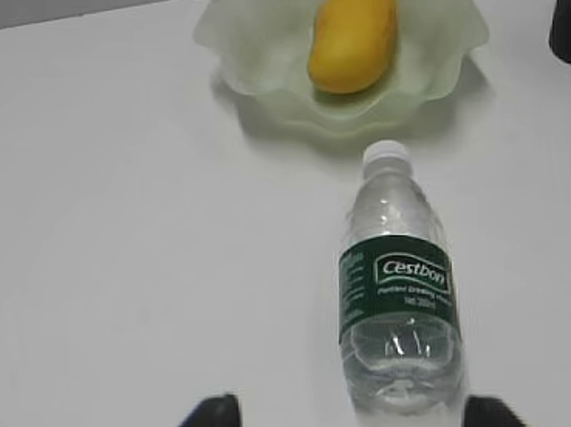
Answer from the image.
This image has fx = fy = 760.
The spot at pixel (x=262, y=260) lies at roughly 47.5 cm from the camera.
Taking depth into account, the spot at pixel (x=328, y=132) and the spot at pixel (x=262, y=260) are 12.1 cm apart.
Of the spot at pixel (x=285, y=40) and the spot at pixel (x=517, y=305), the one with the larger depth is the spot at pixel (x=285, y=40).
